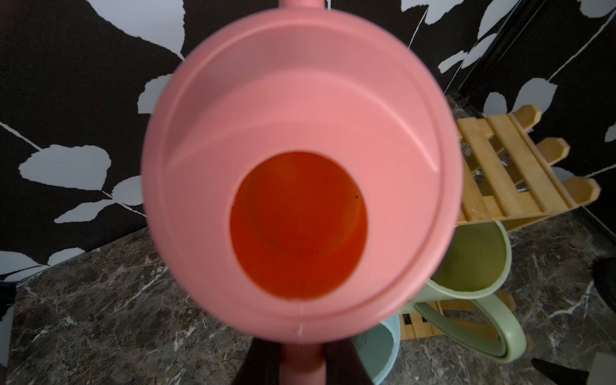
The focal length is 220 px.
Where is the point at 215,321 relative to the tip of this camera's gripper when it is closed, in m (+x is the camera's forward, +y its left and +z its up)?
(0.294, 0.158, -0.177)

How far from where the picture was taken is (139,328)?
396mm

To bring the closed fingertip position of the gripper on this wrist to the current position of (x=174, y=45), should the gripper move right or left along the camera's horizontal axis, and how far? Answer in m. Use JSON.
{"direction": "left", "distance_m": 0.151}

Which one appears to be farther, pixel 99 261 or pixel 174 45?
pixel 99 261

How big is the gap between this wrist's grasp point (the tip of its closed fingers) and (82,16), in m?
0.310

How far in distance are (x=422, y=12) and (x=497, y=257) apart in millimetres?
382

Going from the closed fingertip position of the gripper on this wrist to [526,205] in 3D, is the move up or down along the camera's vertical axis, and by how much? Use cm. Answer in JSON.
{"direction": "up", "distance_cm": 3.6}

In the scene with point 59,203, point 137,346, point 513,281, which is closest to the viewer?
point 59,203

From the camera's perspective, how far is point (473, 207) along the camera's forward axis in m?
0.182

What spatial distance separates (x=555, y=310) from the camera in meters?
0.388

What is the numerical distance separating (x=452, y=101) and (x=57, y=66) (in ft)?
2.598

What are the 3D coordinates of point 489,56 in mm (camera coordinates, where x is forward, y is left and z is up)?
(558, -485, 315)

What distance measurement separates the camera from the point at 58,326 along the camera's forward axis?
401 mm

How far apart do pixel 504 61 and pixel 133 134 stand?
0.835 meters

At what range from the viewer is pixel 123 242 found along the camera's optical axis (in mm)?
465

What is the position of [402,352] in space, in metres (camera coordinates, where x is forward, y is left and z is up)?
(0.064, -0.030, -0.046)

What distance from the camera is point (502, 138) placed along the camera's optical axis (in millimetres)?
207

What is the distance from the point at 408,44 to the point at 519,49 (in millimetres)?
336

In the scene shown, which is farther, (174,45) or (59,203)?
(59,203)

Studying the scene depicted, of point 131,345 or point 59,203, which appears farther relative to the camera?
point 131,345

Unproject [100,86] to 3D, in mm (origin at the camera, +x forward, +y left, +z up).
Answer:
(253, 237, 110)

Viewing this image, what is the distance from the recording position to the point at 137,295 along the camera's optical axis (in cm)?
41.9

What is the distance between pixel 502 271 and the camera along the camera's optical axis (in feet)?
0.678

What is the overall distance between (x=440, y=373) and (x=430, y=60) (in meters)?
0.574

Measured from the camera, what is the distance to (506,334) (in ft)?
0.609

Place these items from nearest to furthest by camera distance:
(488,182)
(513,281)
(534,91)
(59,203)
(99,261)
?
(488,182), (59,203), (513,281), (99,261), (534,91)

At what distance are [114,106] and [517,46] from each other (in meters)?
0.827
